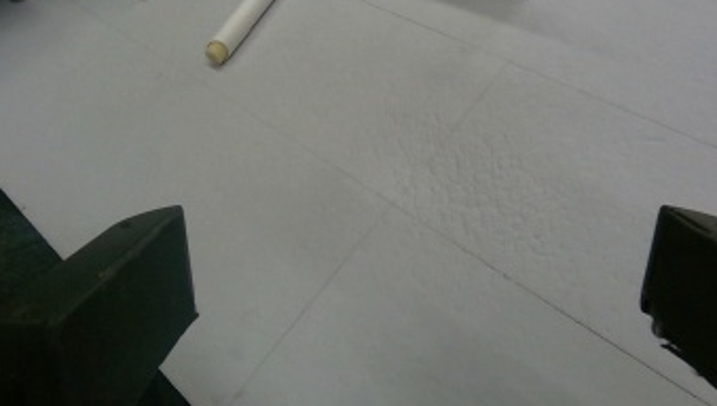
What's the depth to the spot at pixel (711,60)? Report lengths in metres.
0.197

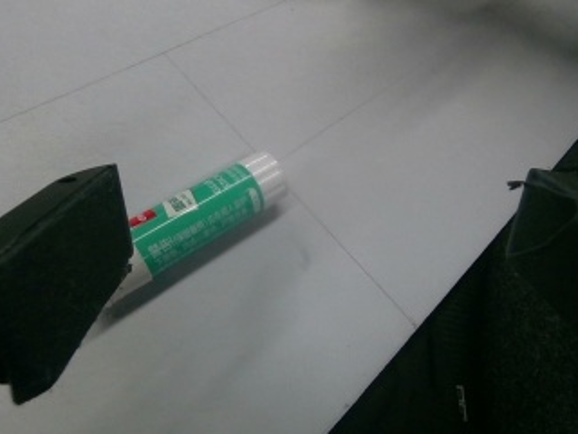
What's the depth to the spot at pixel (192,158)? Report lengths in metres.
0.196

